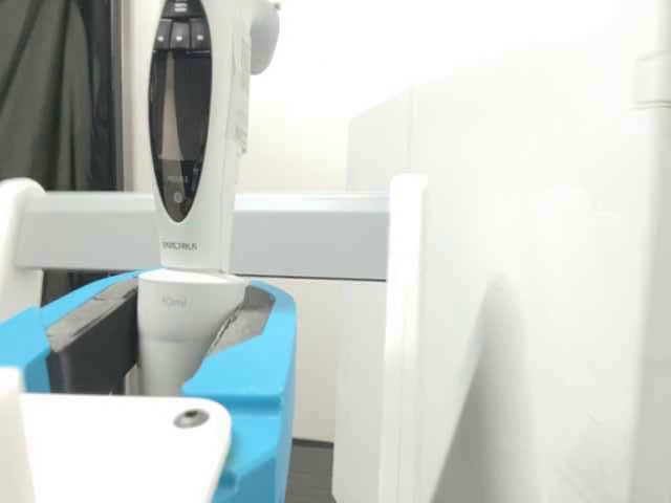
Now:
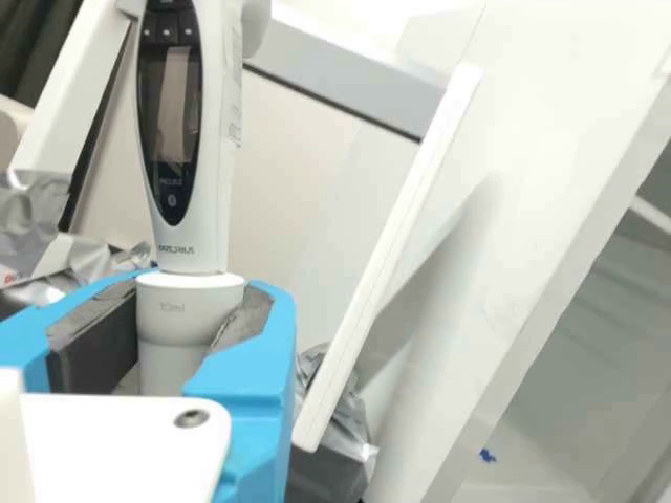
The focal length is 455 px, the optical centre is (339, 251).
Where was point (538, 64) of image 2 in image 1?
[491, 132]
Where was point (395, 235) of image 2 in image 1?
[399, 420]
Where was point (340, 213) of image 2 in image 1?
[356, 348]
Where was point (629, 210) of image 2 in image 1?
out of view
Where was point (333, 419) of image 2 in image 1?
out of view
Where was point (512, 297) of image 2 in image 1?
[594, 449]
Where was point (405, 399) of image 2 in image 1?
out of view
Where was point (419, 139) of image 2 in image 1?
[384, 279]
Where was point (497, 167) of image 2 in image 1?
[497, 265]
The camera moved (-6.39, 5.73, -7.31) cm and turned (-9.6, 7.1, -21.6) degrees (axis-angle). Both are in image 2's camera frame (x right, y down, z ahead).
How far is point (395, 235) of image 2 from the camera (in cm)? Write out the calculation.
Same point in image 1: (399, 420)
Lens distortion: small
Without the rotation = (399, 420) rotated by (9.6, -7.1, 21.6) degrees = (293, 338)
Disparity in y = 338 − 235 = 103 px
Pixels from centre = 338 − 251 = 87 px
Depth = (focal length × move down − pixels from centre × move ahead) ÷ disparity = (455 × 5.73 − 87 × (-7.31)) ÷ 103 = (2607.15 − (-635.97)) ÷ 103 = 3243.12 ÷ 103 = 31.5 cm
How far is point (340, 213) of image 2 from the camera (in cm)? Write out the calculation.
Same point in image 1: (356, 348)
Lens distortion: small
Without the rotation = (356, 348) rotated by (9.6, -7.1, 21.6) degrees = (279, 261)
Disparity in x = 279 − 340 = -61 px
Pixels from centre = 279 − 339 = -60 px
Depth = (focal length × move right − pixels from centre × move ahead) ÷ disparity = (455 × (-6.39) − (-60) × (-7.31)) ÷ (-61) = (-2907.45 − 438.6) ÷ (-61) = -3346.05 ÷ (-61) = 54.9 cm
